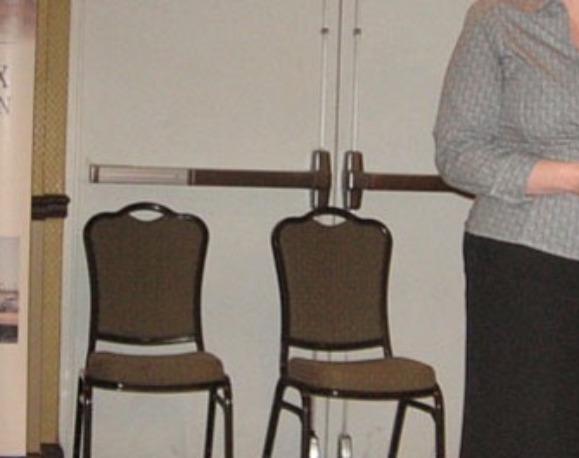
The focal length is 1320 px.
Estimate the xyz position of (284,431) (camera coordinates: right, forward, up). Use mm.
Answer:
(-21, 5289, -803)

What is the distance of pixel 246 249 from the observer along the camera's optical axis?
5248 mm

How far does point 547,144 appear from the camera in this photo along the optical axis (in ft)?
7.76

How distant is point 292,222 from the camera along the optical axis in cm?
500

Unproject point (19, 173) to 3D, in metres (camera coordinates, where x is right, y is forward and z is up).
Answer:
(-0.82, 4.02, 0.17)

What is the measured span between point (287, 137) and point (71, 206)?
0.90 metres

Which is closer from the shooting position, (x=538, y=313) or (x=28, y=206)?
(x=538, y=313)

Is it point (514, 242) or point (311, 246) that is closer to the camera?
point (514, 242)

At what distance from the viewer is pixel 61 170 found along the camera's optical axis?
5024 millimetres

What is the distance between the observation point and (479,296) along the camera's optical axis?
7.90ft

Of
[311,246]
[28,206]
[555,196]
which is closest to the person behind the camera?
[555,196]

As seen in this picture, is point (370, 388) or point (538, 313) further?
point (370, 388)

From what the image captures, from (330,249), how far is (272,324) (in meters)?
0.47

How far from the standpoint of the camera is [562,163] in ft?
7.43

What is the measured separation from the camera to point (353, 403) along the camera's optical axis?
535 cm

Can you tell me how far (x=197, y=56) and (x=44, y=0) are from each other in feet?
2.10

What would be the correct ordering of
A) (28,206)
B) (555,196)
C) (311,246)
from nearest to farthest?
(555,196) < (28,206) < (311,246)

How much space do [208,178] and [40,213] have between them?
2.22ft

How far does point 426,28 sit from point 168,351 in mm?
1672

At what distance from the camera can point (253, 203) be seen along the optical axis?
207 inches

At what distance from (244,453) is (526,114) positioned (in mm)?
3177

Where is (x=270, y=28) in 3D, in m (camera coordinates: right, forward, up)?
(-0.08, 5.23, 0.80)

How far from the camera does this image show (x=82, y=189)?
5129 mm
